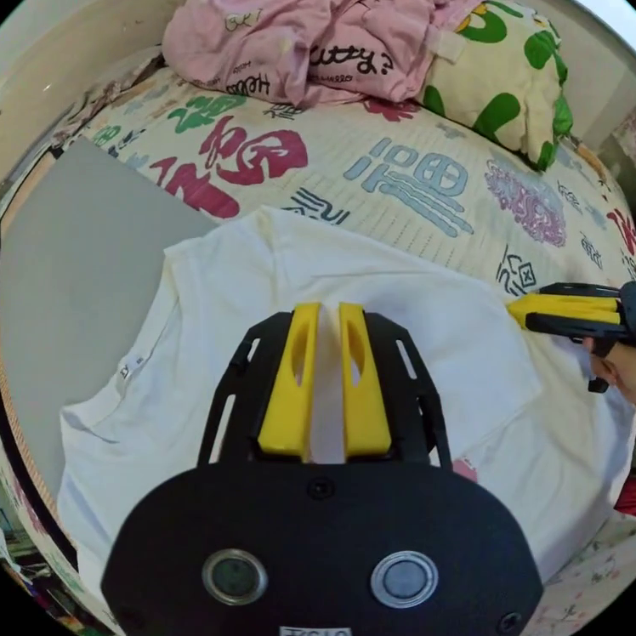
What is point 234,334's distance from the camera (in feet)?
0.85

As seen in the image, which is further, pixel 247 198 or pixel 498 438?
pixel 247 198

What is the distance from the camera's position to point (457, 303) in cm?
26.2

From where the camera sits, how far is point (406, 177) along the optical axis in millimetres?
343

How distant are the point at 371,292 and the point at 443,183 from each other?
269mm

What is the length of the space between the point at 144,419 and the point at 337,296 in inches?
11.00

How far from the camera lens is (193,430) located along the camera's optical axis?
231mm

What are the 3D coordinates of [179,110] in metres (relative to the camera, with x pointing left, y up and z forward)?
(0.404, 0.578, 0.451)

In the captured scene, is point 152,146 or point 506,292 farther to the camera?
point 152,146

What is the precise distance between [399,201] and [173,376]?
1.280 ft

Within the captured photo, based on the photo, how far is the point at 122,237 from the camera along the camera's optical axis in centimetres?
31.8

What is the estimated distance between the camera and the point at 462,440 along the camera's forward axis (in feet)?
0.72

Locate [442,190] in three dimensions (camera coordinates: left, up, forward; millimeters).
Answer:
(-210, 212, 335)

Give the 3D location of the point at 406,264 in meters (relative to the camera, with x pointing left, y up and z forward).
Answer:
(-0.108, 0.066, 0.277)

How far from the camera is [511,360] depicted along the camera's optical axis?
0.24 meters

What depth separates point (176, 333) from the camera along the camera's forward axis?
260 millimetres

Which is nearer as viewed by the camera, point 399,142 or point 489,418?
point 489,418

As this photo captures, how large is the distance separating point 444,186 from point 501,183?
0.540 feet

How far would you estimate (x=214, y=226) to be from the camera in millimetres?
307

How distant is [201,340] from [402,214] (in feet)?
1.04

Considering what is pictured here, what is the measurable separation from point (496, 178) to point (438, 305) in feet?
1.19
